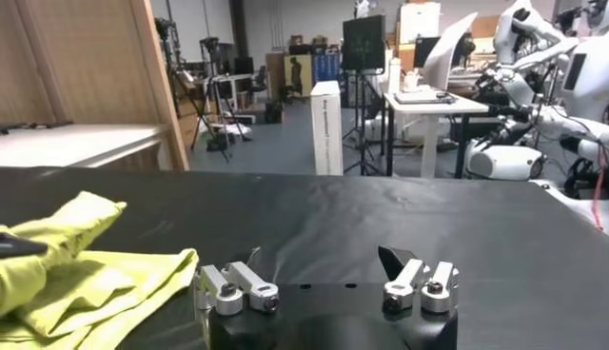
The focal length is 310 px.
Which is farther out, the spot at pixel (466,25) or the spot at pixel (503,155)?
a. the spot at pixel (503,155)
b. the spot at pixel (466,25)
a.
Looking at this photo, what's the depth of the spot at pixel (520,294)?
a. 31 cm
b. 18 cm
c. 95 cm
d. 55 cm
a.
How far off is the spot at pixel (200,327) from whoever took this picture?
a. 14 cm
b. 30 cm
b.
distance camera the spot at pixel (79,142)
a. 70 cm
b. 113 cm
b.
